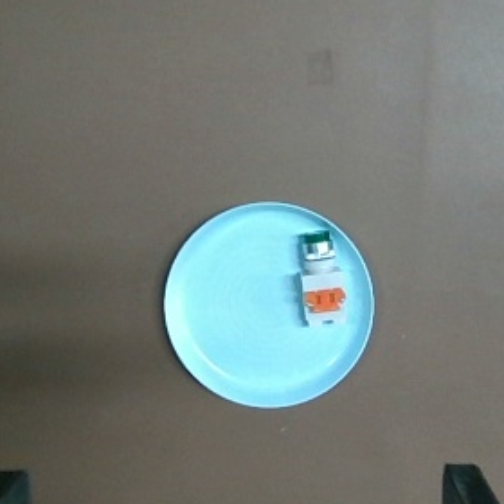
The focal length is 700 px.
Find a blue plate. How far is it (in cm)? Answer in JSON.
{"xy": [240, 333], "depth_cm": 63.5}
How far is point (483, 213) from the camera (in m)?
0.625
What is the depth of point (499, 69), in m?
0.613
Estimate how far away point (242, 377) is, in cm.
63.8
